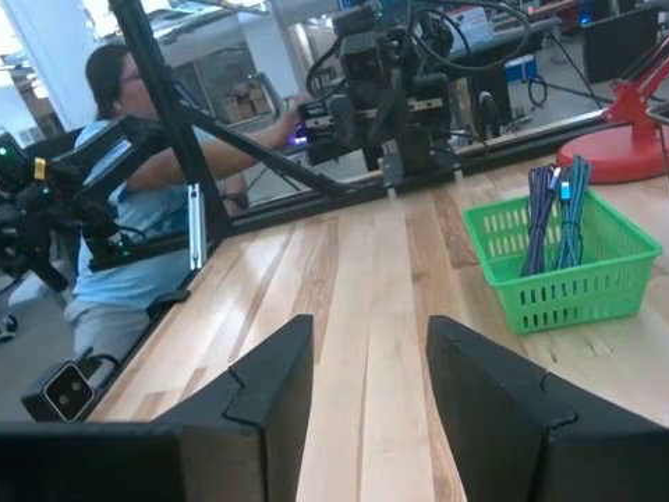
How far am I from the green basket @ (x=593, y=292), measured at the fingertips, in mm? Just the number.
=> 267
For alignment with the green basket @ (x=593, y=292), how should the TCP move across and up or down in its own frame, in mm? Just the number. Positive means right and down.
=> (173, 79)
